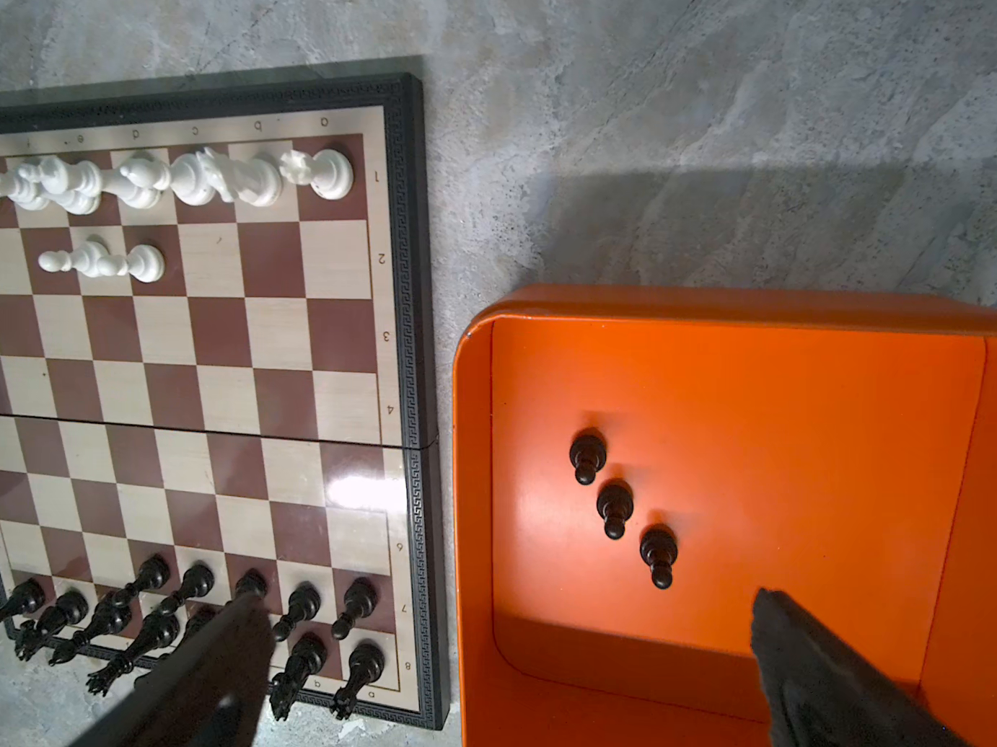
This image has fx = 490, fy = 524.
Query: Sideways move to line up with the black pawn at (x=24, y=599), please. (Unit: inches) Leave out the unit. Use signs: + is left.
Result: 11.0
Query: How far in front of the tool tip does the black pawn at (x=24, y=599) sit along the gripper's axis, ignoring sideways offset? (Unit: inches) Leave out the unit.
Result: 5.2
Query: how far left or right do the fingers have to go to be in line with the board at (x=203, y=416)
(Unit: inches) Leave out the unit. Use signs: + is left.
Result: 5.8
Query: How far across, left or right, is the orange tray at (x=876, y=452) from the jaws? (Unit: inches) Leave out the unit. Positive means left.
Result: -5.7
